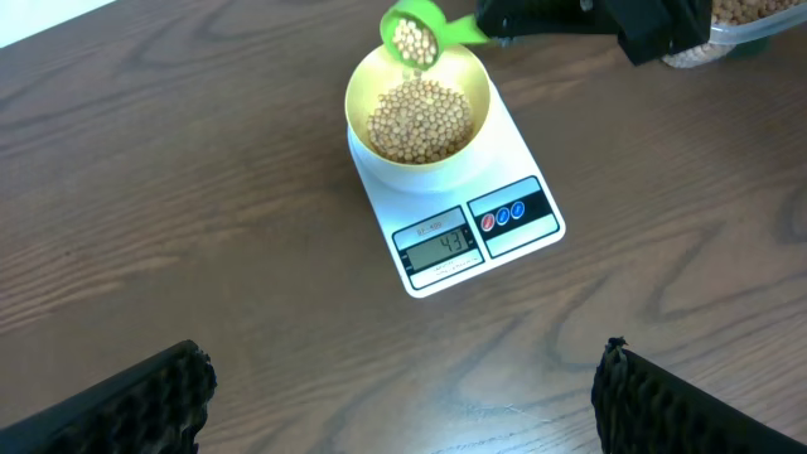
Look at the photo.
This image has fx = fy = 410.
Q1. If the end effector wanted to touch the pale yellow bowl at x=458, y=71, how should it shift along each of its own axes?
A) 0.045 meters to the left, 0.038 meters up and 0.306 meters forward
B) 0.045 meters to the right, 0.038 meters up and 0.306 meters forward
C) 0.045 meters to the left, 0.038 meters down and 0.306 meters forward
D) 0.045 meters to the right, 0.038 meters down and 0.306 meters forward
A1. B

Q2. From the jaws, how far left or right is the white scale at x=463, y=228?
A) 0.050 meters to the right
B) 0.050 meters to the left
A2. A

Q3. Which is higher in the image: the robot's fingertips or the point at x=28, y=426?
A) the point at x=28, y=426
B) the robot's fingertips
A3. B

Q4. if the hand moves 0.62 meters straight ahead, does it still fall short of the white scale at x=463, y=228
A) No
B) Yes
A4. A

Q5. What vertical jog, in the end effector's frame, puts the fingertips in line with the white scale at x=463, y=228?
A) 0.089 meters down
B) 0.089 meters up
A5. A

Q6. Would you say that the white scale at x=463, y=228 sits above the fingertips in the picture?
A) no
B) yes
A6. B

